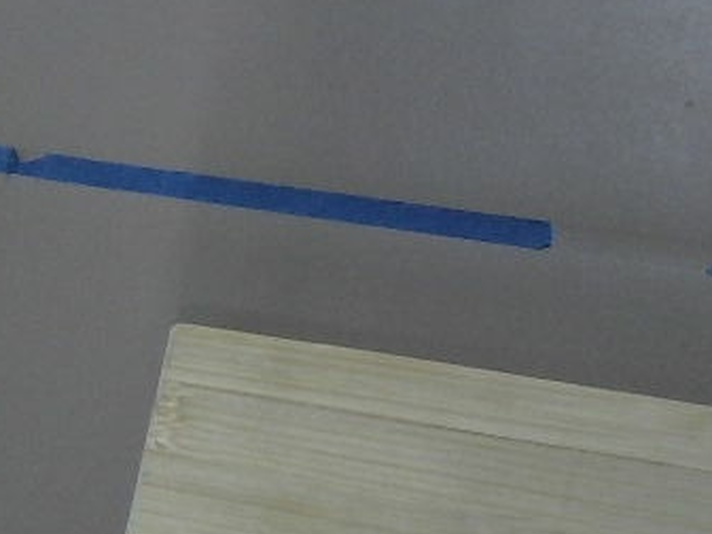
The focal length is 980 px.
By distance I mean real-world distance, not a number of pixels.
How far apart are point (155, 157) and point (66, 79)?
4.7cm

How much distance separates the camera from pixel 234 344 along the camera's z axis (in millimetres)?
321

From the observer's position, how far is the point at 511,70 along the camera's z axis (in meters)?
0.336

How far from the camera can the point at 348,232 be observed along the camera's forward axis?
336mm

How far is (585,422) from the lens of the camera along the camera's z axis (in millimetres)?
295

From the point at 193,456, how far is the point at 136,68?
143mm

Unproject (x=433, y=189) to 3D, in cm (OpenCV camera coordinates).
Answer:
(2.6, -2.6, 33.3)

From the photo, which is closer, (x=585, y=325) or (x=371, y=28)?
(x=585, y=325)

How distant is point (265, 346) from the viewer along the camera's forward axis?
31.9 centimetres

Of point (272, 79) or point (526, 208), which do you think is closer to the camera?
point (526, 208)

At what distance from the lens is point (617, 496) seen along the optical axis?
0.288 meters

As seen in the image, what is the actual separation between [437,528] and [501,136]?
13.1 cm

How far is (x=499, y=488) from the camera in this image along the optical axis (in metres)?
0.295

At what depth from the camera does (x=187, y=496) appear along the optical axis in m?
0.314

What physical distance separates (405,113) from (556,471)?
0.433ft

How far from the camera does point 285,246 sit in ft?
1.113

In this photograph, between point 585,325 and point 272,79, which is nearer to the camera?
point 585,325

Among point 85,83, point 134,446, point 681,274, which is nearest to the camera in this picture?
point 681,274

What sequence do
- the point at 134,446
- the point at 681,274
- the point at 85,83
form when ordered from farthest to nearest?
the point at 85,83
the point at 134,446
the point at 681,274

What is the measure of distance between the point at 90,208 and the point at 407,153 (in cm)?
11.5

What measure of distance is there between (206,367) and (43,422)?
0.217ft

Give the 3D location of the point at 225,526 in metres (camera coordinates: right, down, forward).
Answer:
(-0.041, 0.081, 0.309)

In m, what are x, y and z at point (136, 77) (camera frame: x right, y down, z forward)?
(-0.079, -0.069, 0.361)
